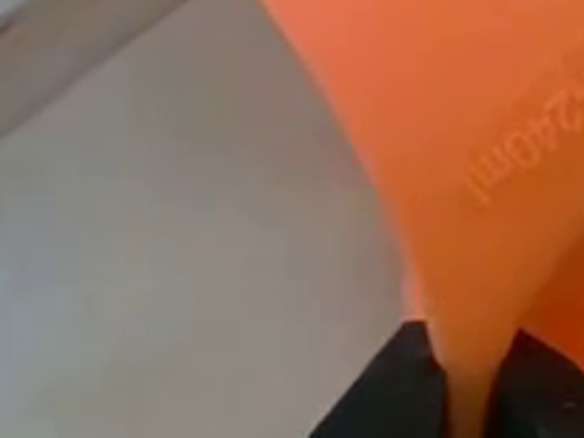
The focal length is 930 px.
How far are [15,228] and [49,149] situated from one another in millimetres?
14

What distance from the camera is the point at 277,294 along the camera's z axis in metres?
0.148

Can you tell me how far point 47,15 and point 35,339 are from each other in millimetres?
51

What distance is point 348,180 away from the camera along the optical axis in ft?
0.463

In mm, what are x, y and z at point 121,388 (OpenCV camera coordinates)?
(-27, 27, 153)

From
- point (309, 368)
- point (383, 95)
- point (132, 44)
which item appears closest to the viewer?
point (383, 95)

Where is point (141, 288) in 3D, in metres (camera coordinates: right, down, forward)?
(-0.023, 0.011, 0.146)

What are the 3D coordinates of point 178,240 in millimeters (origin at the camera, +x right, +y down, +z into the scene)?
(-17, 3, 143)

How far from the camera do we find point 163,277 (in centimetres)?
14.6

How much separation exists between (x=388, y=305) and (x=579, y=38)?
73 millimetres

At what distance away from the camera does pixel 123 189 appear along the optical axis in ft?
0.458

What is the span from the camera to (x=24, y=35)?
5.11 inches

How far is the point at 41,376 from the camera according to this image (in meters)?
0.151

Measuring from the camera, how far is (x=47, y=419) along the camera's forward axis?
0.154 m

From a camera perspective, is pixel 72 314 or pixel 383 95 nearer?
pixel 383 95

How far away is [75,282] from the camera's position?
0.145m

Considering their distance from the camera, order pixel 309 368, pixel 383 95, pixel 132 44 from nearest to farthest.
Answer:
1. pixel 383 95
2. pixel 132 44
3. pixel 309 368

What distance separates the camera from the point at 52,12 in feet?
0.423

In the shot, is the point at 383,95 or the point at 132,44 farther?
the point at 132,44

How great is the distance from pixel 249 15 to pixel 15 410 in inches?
2.92
